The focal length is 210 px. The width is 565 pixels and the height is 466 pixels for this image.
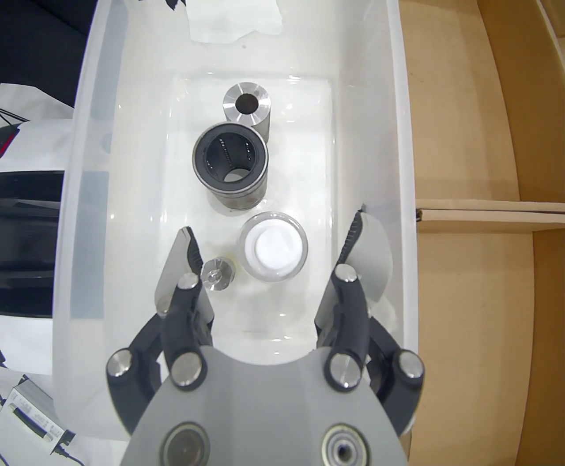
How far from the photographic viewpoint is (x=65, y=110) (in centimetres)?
47.1

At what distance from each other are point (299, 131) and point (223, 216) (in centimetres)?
11.8

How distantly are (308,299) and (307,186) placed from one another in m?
0.112

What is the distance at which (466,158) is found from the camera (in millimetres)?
220

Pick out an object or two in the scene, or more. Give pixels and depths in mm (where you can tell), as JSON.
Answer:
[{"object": "small metal stud", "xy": [216, 273]}, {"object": "dark-lined bearing sleeve", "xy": [230, 165], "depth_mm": 198}, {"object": "silver bushing", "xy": [246, 108], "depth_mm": 170}]

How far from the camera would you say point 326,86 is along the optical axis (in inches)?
8.71

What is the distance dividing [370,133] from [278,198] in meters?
0.099

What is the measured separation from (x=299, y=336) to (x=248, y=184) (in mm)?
156

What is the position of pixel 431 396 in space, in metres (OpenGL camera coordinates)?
(0.159, -0.181, -0.196)

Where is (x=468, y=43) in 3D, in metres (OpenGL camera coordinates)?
(0.241, 0.221, -0.233)

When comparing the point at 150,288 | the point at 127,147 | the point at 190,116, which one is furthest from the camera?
the point at 190,116

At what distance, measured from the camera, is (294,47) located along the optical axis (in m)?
0.188

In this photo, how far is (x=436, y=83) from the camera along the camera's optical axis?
226 millimetres

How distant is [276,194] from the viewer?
211 millimetres

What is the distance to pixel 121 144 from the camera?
0.503 ft

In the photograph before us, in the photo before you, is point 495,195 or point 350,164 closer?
point 350,164

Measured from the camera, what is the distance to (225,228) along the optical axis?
0.677 feet

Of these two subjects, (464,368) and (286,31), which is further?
(464,368)
